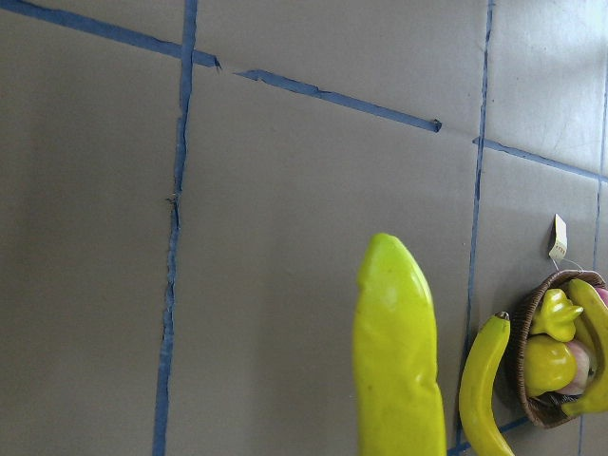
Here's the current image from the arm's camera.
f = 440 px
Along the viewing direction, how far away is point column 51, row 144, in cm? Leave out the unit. 27.7
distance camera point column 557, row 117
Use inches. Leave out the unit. 27.2
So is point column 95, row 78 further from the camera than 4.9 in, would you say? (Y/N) Y
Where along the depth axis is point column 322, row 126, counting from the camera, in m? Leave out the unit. 0.408
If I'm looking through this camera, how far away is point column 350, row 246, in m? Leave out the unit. 0.436
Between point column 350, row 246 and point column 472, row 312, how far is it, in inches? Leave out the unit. 9.4
